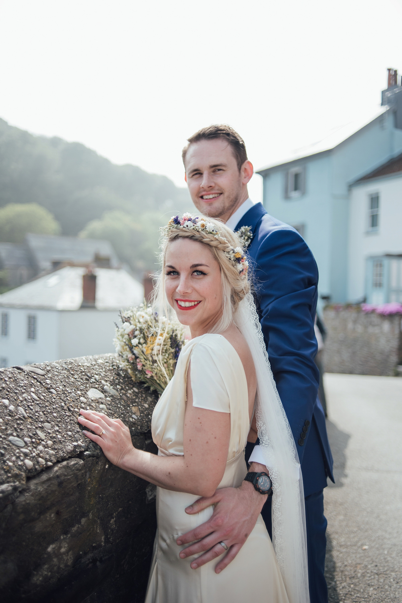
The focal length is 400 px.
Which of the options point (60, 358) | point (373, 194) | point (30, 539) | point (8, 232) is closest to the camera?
point (30, 539)

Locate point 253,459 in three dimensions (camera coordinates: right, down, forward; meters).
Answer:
(0.24, 0.73, 1.87)

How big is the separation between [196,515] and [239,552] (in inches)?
9.1

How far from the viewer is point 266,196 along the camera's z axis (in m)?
22.3

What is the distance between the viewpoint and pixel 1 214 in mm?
73688

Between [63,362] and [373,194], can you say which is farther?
[373,194]

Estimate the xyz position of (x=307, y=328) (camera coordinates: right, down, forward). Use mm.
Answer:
(528, 135, 1997)

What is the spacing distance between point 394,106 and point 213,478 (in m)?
22.5

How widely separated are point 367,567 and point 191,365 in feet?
6.90

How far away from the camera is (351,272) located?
19.5 m

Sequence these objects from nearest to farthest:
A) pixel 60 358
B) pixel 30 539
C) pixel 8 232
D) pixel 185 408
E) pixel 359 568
1. pixel 30 539
2. pixel 185 408
3. pixel 359 568
4. pixel 60 358
5. pixel 8 232

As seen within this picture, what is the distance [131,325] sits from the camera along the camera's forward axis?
2.40 m

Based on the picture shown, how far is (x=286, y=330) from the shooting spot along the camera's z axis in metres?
1.98

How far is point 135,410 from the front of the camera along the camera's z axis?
211cm

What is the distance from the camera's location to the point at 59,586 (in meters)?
1.56

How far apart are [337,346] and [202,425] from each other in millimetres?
17017

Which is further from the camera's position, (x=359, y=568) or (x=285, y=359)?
(x=359, y=568)

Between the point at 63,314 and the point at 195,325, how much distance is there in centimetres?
2225

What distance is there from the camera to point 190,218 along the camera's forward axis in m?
1.95

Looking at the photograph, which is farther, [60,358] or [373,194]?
[60,358]

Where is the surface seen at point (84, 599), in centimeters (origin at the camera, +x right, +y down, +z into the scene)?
(-49, 124, 168)

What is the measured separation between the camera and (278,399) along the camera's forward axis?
6.16 ft

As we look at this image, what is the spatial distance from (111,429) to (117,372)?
56cm
